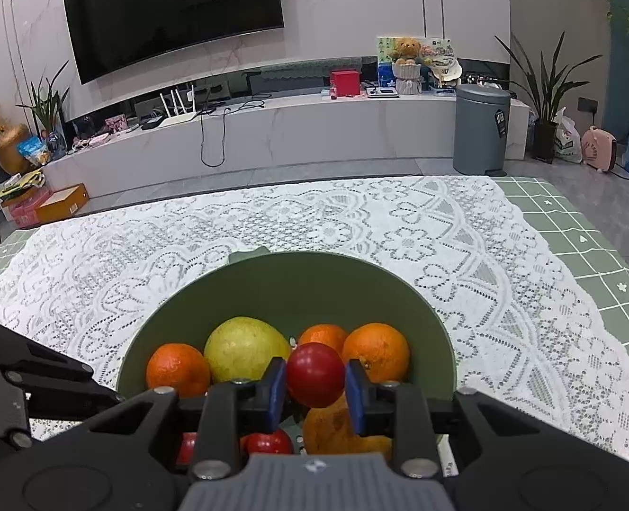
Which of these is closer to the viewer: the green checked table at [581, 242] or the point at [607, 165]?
the green checked table at [581, 242]
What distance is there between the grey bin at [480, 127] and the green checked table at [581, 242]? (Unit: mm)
1155 mm
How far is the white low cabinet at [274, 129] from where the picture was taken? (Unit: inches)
64.1 in
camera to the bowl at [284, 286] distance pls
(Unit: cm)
26.8 cm
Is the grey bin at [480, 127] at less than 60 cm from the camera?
no
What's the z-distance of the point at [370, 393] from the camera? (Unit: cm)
10.1 cm
